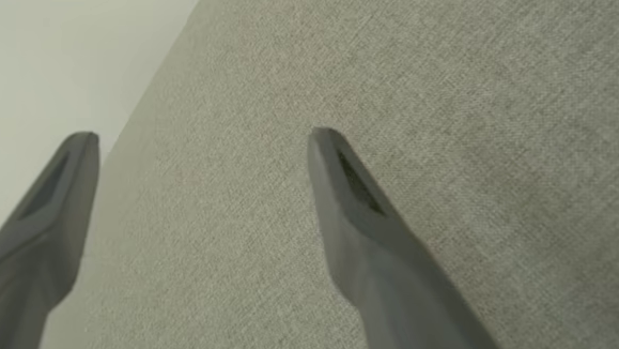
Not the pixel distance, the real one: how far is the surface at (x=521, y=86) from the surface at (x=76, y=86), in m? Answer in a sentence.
As the crow flies, the surface at (x=521, y=86) to the surface at (x=76, y=86) is 0.588 metres.

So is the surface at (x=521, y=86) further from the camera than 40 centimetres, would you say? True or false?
false

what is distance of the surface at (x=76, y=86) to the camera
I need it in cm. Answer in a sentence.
Along the camera's viewing axis, the surface at (x=76, y=86) is 62.0 centimetres out.

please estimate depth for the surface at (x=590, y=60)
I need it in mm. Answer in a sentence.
The estimated depth of the surface at (x=590, y=60) from the camera is 150 millimetres.

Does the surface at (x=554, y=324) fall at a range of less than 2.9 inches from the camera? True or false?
false

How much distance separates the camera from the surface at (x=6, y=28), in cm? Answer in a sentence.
Relative to the camera, the surface at (x=6, y=28) sits at a depth of 55.0 centimetres.

